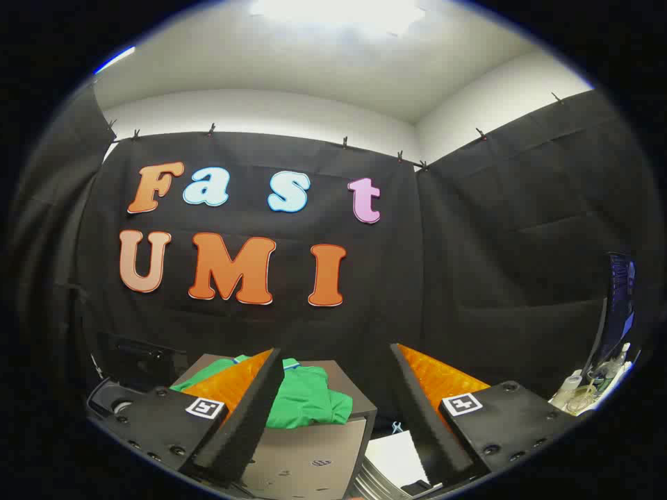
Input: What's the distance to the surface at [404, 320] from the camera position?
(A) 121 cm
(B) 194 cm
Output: A
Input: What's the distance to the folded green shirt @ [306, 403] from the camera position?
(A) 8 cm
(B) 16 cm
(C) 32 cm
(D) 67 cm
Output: C
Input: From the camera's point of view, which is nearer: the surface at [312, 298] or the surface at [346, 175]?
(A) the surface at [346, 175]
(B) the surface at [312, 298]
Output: B
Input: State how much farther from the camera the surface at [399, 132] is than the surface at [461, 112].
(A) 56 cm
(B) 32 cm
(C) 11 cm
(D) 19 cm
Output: A
